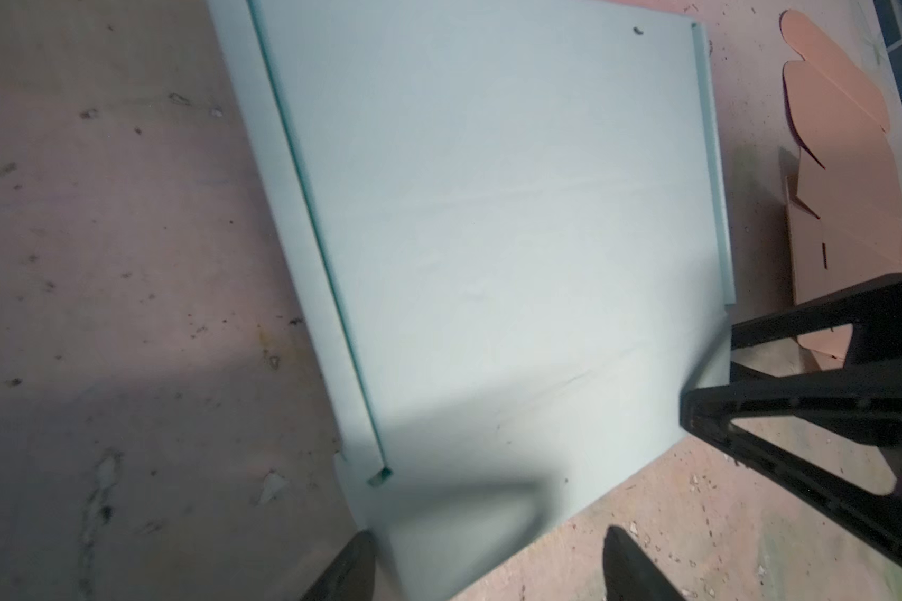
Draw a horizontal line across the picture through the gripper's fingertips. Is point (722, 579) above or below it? below
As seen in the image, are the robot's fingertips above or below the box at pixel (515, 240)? below
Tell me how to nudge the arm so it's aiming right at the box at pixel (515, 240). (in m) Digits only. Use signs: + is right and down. [+0.009, -0.066]
